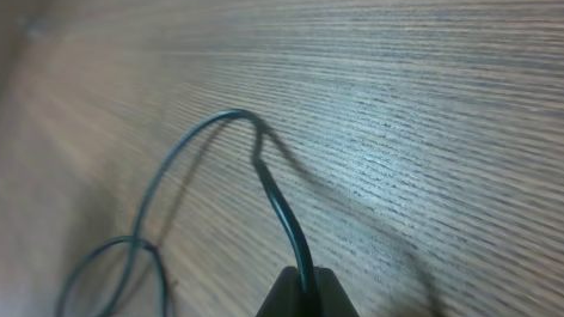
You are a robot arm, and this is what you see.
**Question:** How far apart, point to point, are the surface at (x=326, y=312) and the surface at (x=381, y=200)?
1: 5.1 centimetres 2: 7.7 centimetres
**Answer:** 1

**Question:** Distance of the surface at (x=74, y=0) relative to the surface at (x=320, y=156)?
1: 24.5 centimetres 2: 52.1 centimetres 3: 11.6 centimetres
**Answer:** 2

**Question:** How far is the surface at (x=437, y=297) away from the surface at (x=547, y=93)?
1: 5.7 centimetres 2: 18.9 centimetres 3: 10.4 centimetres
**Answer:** 1

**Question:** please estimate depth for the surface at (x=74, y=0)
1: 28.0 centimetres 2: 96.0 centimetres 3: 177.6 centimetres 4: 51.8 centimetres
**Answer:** 4

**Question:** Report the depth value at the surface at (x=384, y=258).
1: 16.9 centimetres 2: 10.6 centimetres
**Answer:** 2

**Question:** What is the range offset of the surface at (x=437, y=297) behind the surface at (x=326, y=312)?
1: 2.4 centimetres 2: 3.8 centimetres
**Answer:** 1

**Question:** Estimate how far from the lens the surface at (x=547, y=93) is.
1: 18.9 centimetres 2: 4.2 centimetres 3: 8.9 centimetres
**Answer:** 3

